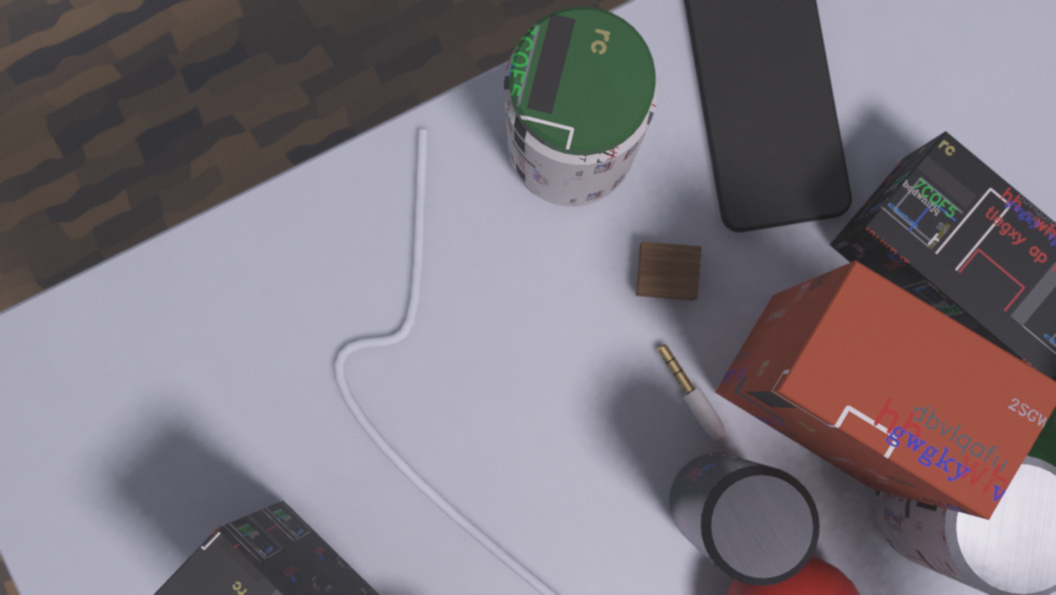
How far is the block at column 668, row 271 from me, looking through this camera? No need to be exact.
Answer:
67 centimeters.
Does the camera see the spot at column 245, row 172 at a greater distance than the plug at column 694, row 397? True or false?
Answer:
True.
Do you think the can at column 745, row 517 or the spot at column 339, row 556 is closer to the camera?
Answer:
The can at column 745, row 517.
